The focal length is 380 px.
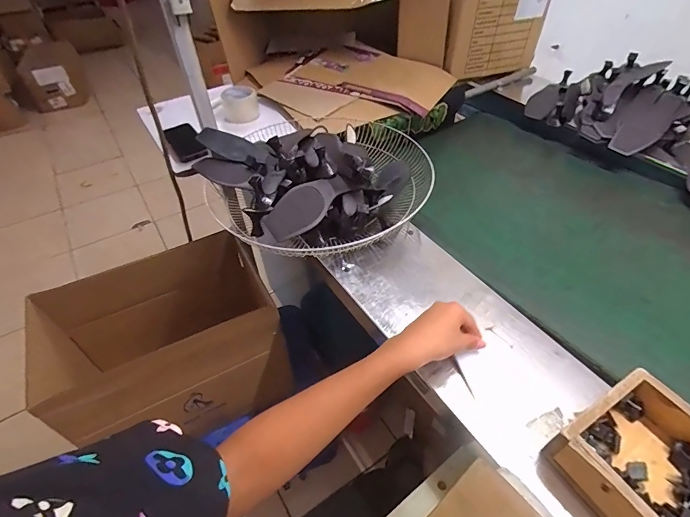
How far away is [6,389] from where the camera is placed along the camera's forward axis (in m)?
1.486

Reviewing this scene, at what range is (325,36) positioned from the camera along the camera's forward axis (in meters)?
1.336

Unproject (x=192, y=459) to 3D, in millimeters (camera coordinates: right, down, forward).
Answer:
(-129, 171, 323)

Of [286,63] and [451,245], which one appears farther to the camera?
[286,63]

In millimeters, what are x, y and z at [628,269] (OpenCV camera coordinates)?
(524, 20, 704)

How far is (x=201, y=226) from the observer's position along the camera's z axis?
90.0cm

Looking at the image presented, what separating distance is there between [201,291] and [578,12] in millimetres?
1936

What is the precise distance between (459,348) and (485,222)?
1.349 feet

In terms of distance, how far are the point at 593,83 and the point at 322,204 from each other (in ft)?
2.889

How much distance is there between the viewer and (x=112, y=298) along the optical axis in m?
0.908

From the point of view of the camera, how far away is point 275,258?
4.956 feet

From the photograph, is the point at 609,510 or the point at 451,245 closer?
the point at 609,510

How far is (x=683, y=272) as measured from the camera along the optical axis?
0.698 m

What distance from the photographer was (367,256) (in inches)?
27.11

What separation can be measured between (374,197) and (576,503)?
513 millimetres

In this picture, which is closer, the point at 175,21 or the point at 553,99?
the point at 175,21

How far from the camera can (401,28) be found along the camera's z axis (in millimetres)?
1122

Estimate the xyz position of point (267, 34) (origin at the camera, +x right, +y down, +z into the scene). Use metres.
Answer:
(-0.264, -0.759, 1.290)

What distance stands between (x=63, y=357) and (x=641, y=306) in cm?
100.7

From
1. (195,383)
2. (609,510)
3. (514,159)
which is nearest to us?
(609,510)

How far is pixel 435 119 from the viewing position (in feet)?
3.419

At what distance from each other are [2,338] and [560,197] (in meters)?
2.034

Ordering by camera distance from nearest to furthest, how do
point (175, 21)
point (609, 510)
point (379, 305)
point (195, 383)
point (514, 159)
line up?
point (609, 510), point (379, 305), point (175, 21), point (195, 383), point (514, 159)
